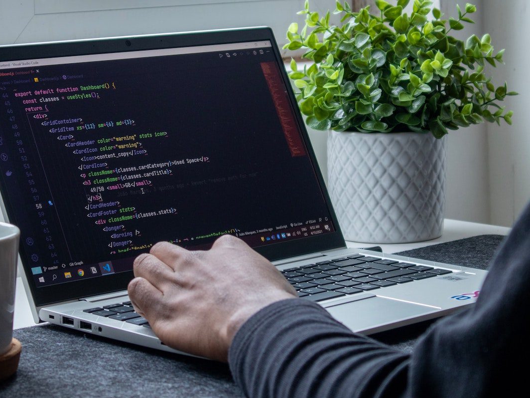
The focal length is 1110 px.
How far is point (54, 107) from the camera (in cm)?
84.0
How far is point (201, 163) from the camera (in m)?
0.88
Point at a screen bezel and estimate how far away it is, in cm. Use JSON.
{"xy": [140, 45], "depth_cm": 89.2}
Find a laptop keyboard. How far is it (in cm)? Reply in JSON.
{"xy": [317, 282], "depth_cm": 81.4}
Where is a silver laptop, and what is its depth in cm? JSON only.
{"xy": [173, 178], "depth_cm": 86.8}
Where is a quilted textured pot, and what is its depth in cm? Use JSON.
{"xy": [387, 186], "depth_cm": 99.7}
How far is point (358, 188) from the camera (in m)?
1.01
